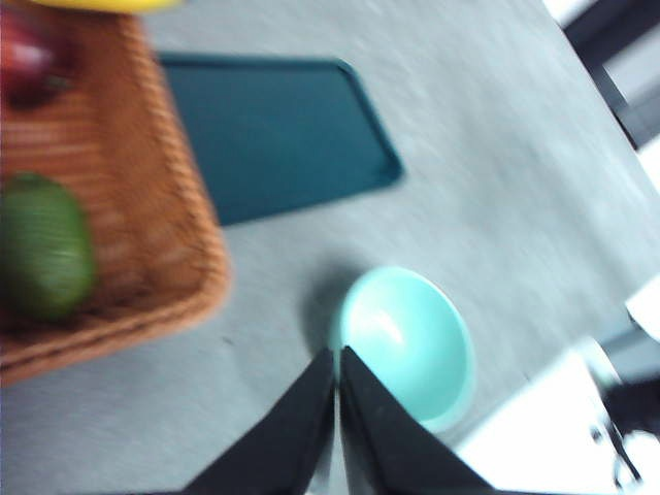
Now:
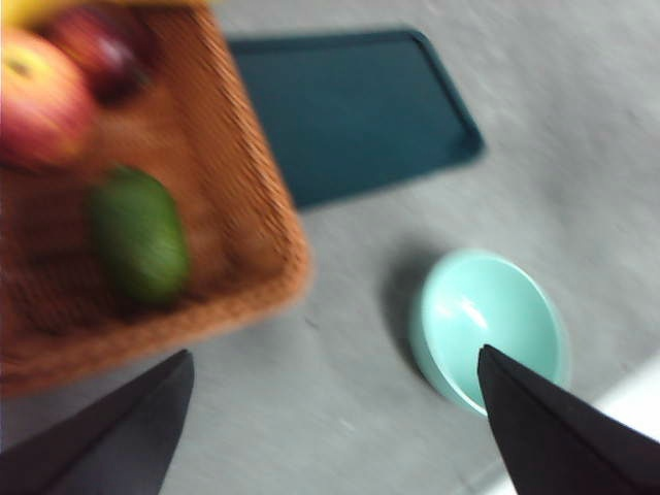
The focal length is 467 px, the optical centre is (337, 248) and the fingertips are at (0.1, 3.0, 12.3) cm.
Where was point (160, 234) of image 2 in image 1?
[63, 245]
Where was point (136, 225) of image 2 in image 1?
[36, 234]
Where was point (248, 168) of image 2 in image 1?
[166, 179]
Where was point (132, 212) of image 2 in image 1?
[32, 220]
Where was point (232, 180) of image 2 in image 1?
[148, 190]
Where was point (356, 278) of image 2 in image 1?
[277, 295]
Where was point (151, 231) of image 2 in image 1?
[52, 242]
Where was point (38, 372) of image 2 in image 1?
out of view
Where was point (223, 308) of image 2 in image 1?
[130, 325]
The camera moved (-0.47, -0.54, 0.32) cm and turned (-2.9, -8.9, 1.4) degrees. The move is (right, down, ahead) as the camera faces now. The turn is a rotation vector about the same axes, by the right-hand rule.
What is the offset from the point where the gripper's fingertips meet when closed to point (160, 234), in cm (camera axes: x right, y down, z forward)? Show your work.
Match in image 1: (63, 245)
Lens distortion: small
Corrected for the turn = (63, 245) rotated by (2.9, 8.9, -1.4) degrees = (153, 228)
Parallax in x = 153 − 160 = -7 px, too small to triangulate
Depth ≈ 26.9 cm
Right of the camera = (x − centre x) × depth ÷ focal length = (160 − 337) × 26.9 ÷ 467 = -10.2 cm
Down from the camera = (y − centre y) × depth ÷ focal length = (234 − 248) × 26.9 ÷ 467 = -0.8 cm
Offset = (right, down, depth) − fingertips = (-10.2, -0.8, 26.9) − (0.1, 3.0, 12.3) = (-10.3, -3.8, 14.6) cm
Between the fingers? no
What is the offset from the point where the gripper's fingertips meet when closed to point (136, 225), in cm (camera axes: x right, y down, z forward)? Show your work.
Match in image 1: (36, 234)
Lens distortion: small, but there's too little parallax to triangulate reliably
Depth ≈ 26.5 cm
Right of the camera = (x − centre x) × depth ÷ focal length = (136 − 337) × 26.5 ÷ 467 = -11.4 cm
Down from the camera = (y − centre y) × depth ÷ focal length = (225 − 248) × 26.5 ÷ 467 = -1.3 cm
Offset = (right, down, depth) − fingertips = (-11.4, -1.3, 26.5) − (0.1, 3.0, 12.3) = (-11.5, -4.3, 14.2) cm
Between the fingers? no
